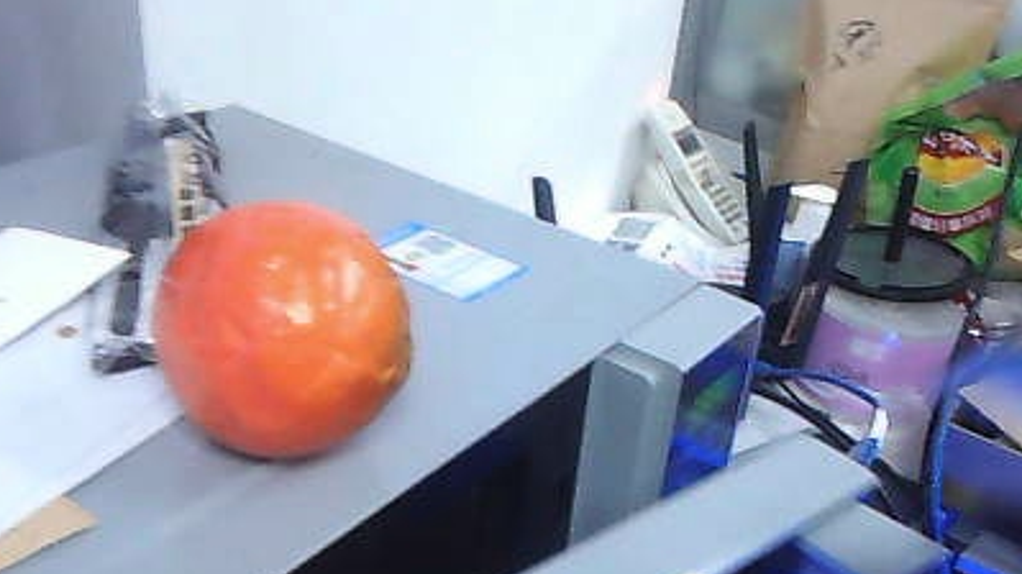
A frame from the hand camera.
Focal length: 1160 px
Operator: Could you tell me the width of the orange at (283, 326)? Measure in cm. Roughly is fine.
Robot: approx. 7 centimetres
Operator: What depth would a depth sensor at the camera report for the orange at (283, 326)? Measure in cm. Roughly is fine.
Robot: approx. 32 centimetres
